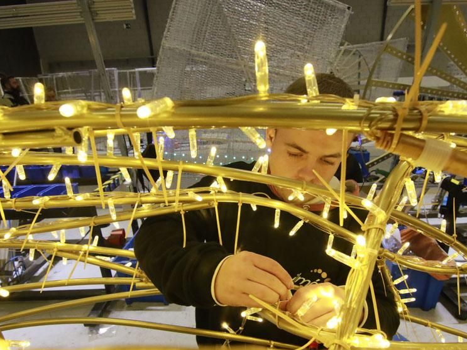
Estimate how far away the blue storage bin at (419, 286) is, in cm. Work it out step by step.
Edge pixels: (386, 264), (443, 282)
Physical size ≈ 29.8 cm
Apparent size = √((443 − 386)² + (282 − 264)²) = 60 px
Focal length ≈ 290 px
Depth = focal length × physical size ÷ apparent size = 290 × 29.8 ÷ 60 = 144.0 cm
